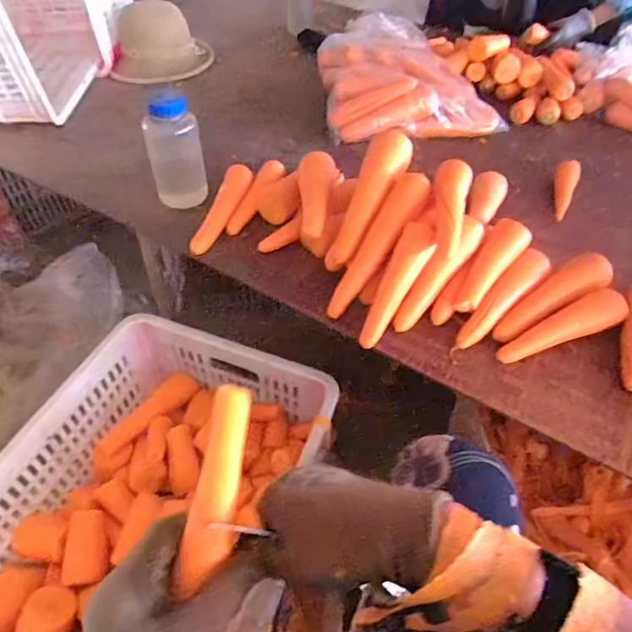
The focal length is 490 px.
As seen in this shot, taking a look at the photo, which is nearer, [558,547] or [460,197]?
[558,547]

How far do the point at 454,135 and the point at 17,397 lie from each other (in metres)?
0.978

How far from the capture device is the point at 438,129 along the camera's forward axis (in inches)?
37.98

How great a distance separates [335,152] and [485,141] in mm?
306

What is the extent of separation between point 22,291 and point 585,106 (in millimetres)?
1245

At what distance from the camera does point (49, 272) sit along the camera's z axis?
1012 mm

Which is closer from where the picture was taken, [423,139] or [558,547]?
[558,547]

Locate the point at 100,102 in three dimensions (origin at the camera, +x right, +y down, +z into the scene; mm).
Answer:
(-431, -429, 997)

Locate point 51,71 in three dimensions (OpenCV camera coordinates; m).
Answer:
(-0.606, -0.561, 1.140)

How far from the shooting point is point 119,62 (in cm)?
118.2

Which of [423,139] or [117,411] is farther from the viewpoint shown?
[423,139]

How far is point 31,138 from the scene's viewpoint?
1014 millimetres

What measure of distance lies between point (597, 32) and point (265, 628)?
160.7 cm

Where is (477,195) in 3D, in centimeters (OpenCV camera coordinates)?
(24.6, -18.3, 74.3)

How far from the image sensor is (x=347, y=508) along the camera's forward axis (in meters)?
0.292

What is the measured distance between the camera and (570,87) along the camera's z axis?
1.042 meters

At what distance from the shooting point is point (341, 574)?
28.2cm

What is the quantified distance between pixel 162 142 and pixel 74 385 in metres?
0.374

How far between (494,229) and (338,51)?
0.606m

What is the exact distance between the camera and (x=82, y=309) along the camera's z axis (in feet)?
3.445

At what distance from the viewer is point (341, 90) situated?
0.982 metres

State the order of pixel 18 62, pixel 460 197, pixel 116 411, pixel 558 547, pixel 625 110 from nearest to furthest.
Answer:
pixel 558 547 < pixel 460 197 < pixel 116 411 < pixel 18 62 < pixel 625 110

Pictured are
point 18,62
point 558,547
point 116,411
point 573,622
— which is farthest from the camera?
point 18,62
